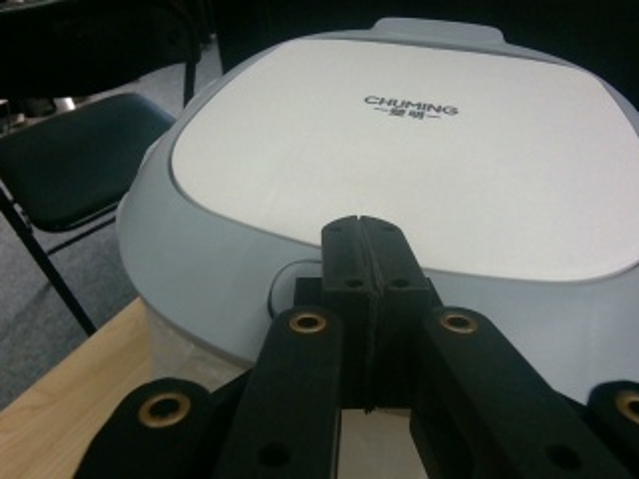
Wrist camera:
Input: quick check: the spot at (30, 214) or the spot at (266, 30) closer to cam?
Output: spot at (30, 214)
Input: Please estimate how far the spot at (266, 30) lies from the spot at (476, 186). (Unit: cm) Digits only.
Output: 121.8
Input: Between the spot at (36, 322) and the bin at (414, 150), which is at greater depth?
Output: spot at (36, 322)
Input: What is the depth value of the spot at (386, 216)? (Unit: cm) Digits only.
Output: 11.6
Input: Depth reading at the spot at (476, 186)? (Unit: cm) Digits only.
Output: 13.0
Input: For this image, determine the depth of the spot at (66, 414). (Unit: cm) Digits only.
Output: 34.3
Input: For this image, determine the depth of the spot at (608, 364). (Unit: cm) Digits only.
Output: 8.7
